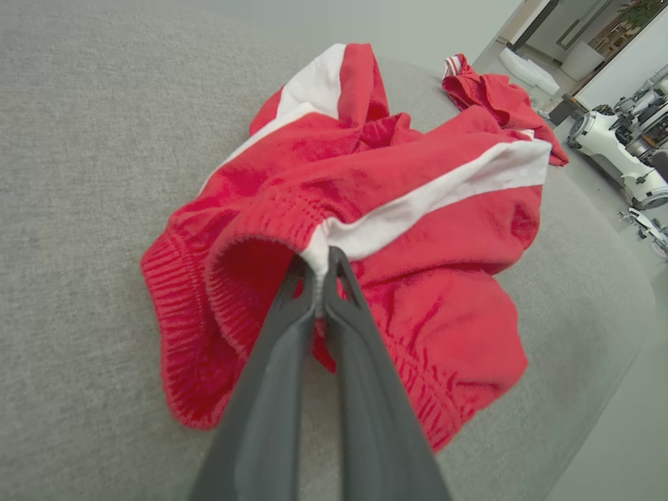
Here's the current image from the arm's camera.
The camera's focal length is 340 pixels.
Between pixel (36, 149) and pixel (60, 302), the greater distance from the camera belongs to pixel (36, 149).
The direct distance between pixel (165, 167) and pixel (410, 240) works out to 5.0 in.
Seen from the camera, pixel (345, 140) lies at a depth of 6.6 in.
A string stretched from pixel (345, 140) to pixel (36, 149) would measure 5.6 in.
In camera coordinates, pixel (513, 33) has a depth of 133.5 in.
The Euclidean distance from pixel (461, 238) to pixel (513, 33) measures 167.6 in.
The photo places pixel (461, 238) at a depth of 6.4 in.
